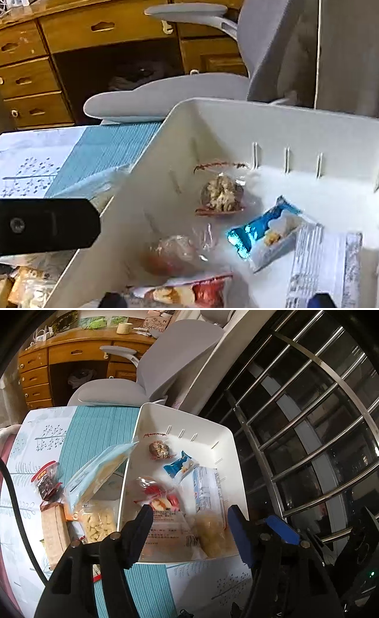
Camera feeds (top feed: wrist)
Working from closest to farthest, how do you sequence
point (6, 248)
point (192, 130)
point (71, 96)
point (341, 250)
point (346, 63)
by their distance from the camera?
point (6, 248) → point (341, 250) → point (192, 130) → point (346, 63) → point (71, 96)

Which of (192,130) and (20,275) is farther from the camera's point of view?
(192,130)

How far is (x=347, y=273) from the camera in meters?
0.262

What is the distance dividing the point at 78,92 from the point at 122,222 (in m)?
1.237

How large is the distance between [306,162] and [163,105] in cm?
23.9

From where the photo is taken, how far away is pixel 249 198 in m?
0.399

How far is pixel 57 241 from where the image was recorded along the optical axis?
11.9 cm

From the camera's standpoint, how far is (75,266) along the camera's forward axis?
0.869 ft

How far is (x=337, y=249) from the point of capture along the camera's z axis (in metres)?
0.283

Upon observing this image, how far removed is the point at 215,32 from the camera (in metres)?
1.071

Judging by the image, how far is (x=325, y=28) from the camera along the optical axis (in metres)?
0.473

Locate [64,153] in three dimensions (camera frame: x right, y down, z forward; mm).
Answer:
(-192, -4, 536)

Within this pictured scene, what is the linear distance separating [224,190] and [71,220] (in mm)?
263

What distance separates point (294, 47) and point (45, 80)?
1062mm

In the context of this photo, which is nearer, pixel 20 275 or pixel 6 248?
pixel 6 248

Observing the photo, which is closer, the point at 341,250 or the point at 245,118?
the point at 341,250

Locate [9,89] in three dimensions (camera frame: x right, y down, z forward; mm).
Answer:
(-756, -290, 1385)

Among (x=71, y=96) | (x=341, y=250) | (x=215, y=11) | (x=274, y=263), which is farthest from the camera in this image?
(x=71, y=96)

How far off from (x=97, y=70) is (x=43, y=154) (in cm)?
109.4

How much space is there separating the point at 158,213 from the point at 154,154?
0.065 m

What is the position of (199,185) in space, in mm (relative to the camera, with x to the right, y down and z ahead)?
(11, 37, 422)

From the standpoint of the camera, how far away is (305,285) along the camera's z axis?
264 mm

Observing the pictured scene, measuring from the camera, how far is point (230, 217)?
382 millimetres
